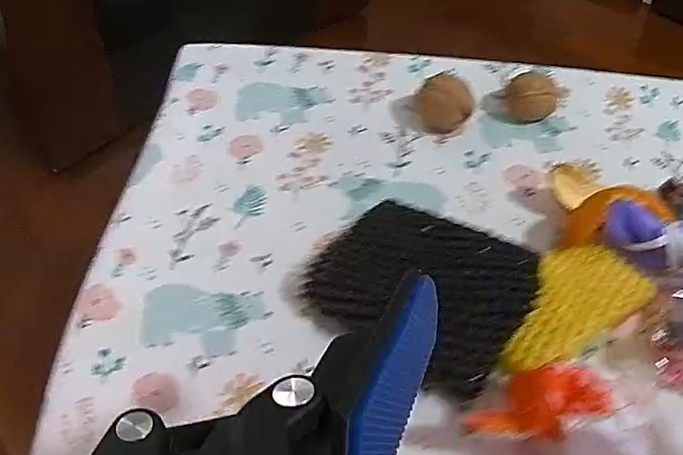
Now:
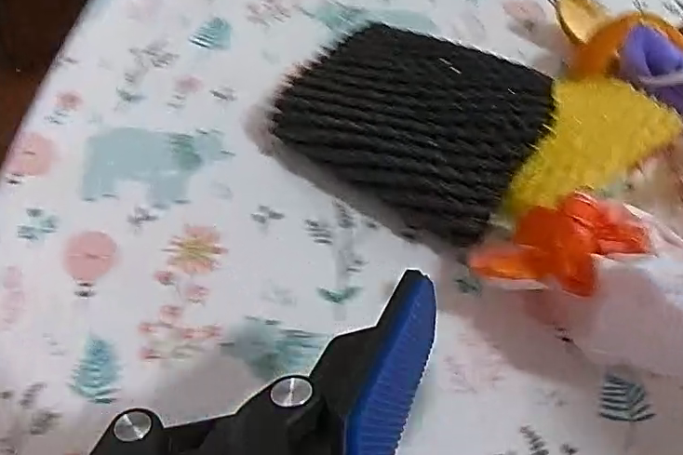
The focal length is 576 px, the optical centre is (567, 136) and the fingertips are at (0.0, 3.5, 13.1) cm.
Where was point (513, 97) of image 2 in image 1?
[507, 274]
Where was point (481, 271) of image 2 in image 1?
[472, 427]
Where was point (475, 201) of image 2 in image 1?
[475, 364]
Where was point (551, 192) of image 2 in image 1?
[537, 356]
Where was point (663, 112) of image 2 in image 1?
[639, 277]
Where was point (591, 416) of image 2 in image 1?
out of view
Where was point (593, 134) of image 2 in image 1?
[575, 302]
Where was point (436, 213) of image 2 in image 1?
[443, 373]
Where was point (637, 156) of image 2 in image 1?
[614, 319]
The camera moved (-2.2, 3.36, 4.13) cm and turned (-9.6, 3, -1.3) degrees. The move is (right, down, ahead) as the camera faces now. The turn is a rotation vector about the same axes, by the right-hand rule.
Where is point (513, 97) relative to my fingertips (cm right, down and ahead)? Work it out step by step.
Same point in image 1: (507, 274)
Lens distortion: small
With the camera's turn undone = (507, 274) rotated by (9.6, -3, 1.3) degrees = (476, 174)
Shift in y = 174 − 97 = 77 px
Pixels from centre = 174 − 136 = 38 px
Depth = (focal length × move down − pixels from centre × move ahead) ÷ shift = (576 × 3.36 − 38 × 4.13) ÷ 77 = (1935.36 − 156.94) ÷ 77 = 1778.42 ÷ 77 = 23.1 cm
Right of the camera = (x − centre x) × depth ÷ focal length = (513 − 567) × 23.1 ÷ 576 = -2.2 cm
Down from the camera = (y − centre y) × depth ÷ focal length = (97 − 136) × 23.1 ÷ 576 = -1.6 cm
From the fingertips = (right, down, depth) − fingertips = (-2.2, -1.6, 23.1) − (0.0, 3.5, 13.1) = (-2.2, -5.1, 10.0) cm
Between the fingers? no
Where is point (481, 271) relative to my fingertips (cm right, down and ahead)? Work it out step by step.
Same point in image 1: (472, 427)
Lens distortion: too large to triangulate
Depth by eye ≈ 16.2 cm
Right of the camera = (x − centre x) × depth ÷ focal length = (481 − 567) × 16.2 ÷ 576 = -2.4 cm
Down from the camera = (y − centre y) × depth ÷ focal length = (271 − 136) × 16.2 ÷ 576 = 3.8 cm
From the fingertips = (right, down, depth) − fingertips = (-2.4, 3.8, 16.2) − (0.0, 3.5, 13.1) = (-2.4, 0.3, 3.1) cm
Between the fingers? no
